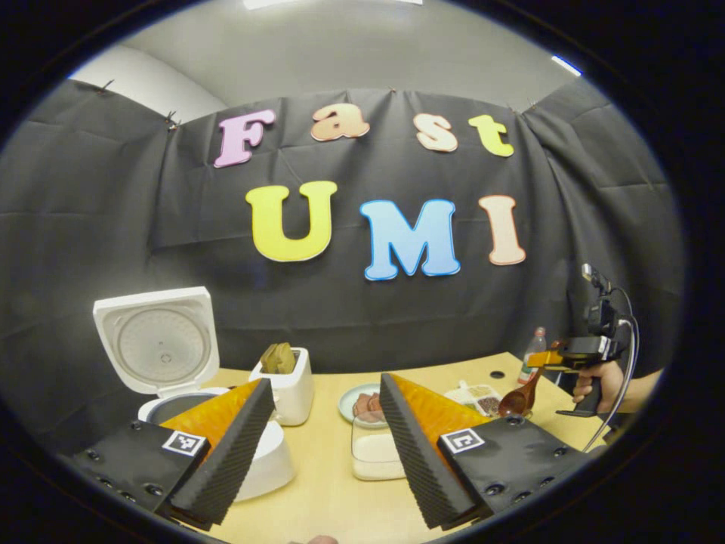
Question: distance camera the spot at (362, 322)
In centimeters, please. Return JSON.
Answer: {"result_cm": 89.8}

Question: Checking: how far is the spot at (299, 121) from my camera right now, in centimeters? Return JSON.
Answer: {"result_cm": 84.7}

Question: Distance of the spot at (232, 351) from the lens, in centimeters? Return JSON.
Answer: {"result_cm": 88.5}

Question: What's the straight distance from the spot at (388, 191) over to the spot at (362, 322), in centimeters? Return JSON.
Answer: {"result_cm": 57.1}

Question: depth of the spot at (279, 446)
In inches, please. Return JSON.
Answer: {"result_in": 10.2}

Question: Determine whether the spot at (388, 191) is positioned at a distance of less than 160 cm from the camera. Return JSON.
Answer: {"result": true}

